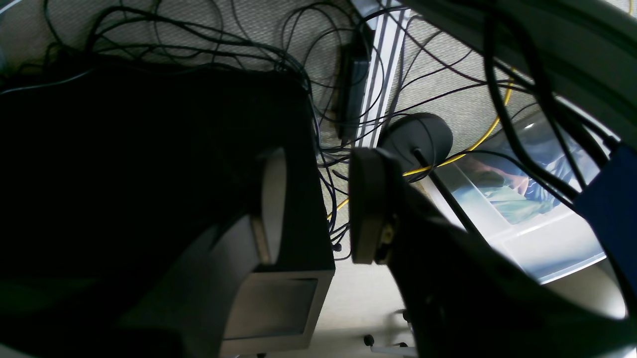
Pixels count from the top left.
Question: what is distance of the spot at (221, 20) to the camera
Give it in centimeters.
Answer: 51.7 cm.

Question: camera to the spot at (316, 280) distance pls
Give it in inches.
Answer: 10.5 in.

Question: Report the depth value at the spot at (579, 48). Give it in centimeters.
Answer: 17.4 cm.

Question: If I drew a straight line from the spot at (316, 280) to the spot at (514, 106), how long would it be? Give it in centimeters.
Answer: 88.7 cm.

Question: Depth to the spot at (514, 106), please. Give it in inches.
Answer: 32.8 in.

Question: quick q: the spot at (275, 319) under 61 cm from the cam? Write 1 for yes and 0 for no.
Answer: 1

